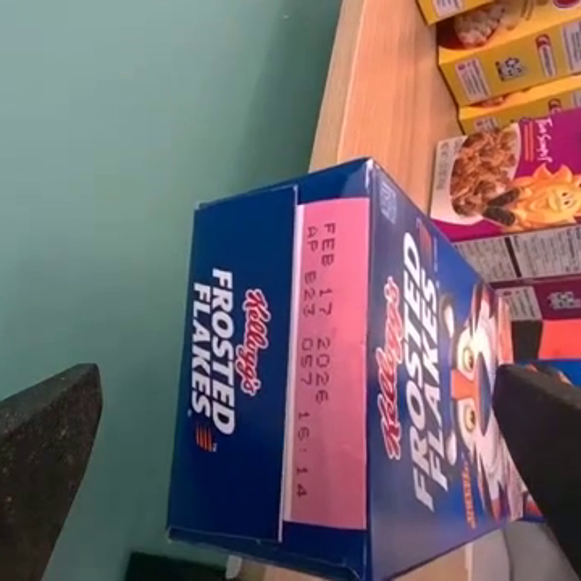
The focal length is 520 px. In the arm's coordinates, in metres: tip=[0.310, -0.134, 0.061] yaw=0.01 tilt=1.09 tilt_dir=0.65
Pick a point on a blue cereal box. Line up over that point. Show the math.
Blue cereal box: at (330, 372)
Going straight down, the gripper lands at: (301, 387)
Offset right in the image ≈ -0.028 m, ignoring height (the point only appears right of the landing spot because of the viewpoint)
Offset up in the image ≈ 0.000 m
Image right, in the arm's axes = (cos(yaw), sin(yaw)) = (cos(0.01), sin(0.01)) = (1.000, 0.010)
Image up, in the arm's axes = (-sin(yaw), cos(yaw)) = (-0.010, 1.000)
Move = offset right × image right + offset up × image up = -0.028 × (1.000, 0.010) + 0.000 × (-0.010, 1.000) = (-0.028, 0.000) m
Target = tip + move = (0.310, -0.134) + (-0.028, 0.000) = (0.282, -0.134) m
Distance to move = √((-0.028)² + 0.000²) = 0.028 m
Lined up before moving (within 0.02 m)? 0.028 ≥ 0.02, so no
